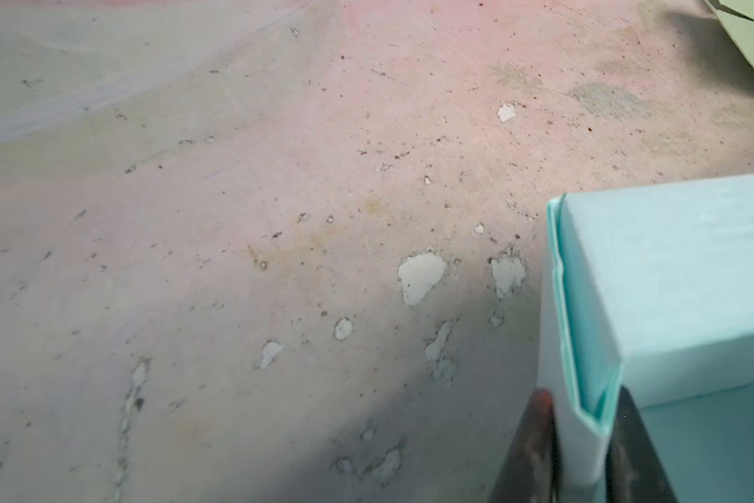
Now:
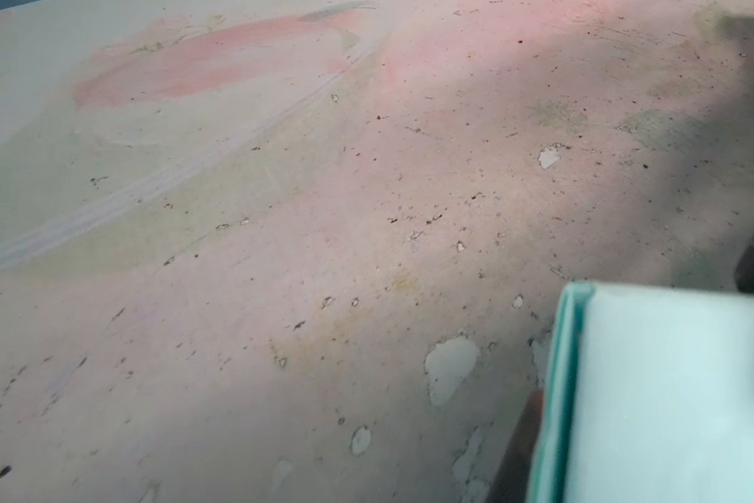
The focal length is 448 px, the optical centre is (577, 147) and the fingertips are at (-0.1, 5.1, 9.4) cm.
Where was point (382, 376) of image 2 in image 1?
[360, 280]
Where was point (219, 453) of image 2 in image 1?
[207, 336]
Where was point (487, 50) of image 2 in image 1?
[449, 8]
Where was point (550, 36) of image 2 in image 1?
[509, 3]
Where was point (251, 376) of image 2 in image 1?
[233, 275]
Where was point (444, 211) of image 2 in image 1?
[411, 149]
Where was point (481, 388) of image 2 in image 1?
[448, 293]
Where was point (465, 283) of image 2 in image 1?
[432, 211]
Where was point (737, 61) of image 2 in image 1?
[670, 50]
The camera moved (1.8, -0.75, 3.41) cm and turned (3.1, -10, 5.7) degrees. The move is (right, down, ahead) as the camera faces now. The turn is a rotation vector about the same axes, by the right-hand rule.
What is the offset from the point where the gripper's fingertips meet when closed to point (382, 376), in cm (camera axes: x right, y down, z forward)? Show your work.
Same point in image 1: (360, 280)
Lens distortion: small
Corrected for the turn = (360, 280) rotated by (-3.1, 10, -5.7) degrees = (461, 314)
Shift in x = 461 - 382 = 79 px
Pixels from centre = 461 - 577 = -116 px
Depth = (focal length * move right - pixels from centre * move ahead) / shift = (448 * 1.8 - (-116) * 3.41) / 79 = (806.4 - (-395.56)) / 79 = 1201.96 / 79 = 15.2 cm
Right of the camera: about -6.6 cm
Down from the camera: about 7.2 cm
From the fingertips = (right, down, depth) - fingertips = (-6.6, 7.2, 15.2) - (-0.1, 5.1, 9.4) = (-6.5, 2.1, 5.8) cm
Would the fingertips close on that exact spot? no
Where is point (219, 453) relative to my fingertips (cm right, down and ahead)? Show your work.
Same point in image 1: (207, 336)
Lens distortion: small
Corrected for the turn = (207, 336) rotated by (-3.1, 10, -5.7) degrees = (335, 371)
Shift in x = 335 - 219 = 116 px
Pixels from centre = 335 - 577 = -242 px
Depth = (focal length * move right - pixels from centre * move ahead) / shift = (448 * 1.8 - (-242) * 3.41) / 116 = (806.4 - (-825.22)) / 116 = 1631.62 / 116 = 14.1 cm
Right of the camera: about -11.3 cm
Down from the camera: about 8.9 cm
From the fingertips = (right, down, depth) - fingertips = (-11.3, 8.9, 14.1) - (-0.1, 5.1, 9.4) = (-11.2, 3.8, 4.7) cm
Would the fingertips close on that exact spot? no
